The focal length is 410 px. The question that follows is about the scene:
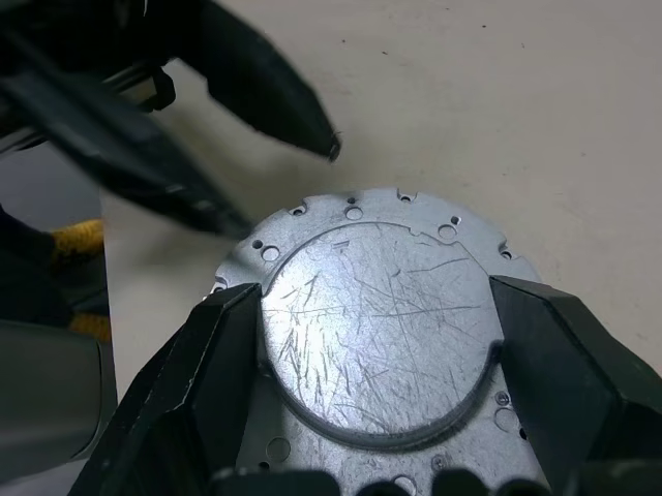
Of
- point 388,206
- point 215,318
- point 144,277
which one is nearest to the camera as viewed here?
point 215,318

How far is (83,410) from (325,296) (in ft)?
0.896

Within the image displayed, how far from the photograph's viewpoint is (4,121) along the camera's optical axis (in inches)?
3.82

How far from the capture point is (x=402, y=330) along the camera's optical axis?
97 mm

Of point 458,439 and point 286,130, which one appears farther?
point 286,130

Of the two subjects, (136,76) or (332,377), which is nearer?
(332,377)

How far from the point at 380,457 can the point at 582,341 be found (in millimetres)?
46

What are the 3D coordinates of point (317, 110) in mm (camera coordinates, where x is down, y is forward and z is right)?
(-42, 119, -4)

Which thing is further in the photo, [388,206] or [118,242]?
[118,242]

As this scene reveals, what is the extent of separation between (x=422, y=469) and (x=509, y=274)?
0.168ft

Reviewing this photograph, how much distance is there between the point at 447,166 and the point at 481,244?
0.093 m

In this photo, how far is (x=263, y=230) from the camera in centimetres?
11.3

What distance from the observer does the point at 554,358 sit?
0.239 feet

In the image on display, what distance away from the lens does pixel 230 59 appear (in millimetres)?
124

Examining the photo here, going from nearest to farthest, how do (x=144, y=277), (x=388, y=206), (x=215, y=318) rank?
(x=215, y=318) < (x=388, y=206) < (x=144, y=277)

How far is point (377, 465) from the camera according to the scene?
0.084 m

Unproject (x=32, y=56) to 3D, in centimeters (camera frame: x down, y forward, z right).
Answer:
(-4.4, 8.9, -6.7)

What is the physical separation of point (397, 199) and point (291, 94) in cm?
4.4

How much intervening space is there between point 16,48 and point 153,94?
4.8 centimetres

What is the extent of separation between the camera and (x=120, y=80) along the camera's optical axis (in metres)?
0.123

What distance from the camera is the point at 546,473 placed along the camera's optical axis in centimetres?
7.8

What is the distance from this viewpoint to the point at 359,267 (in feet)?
0.346

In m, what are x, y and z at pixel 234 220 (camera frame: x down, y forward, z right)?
(-0.008, 0.101, -0.024)
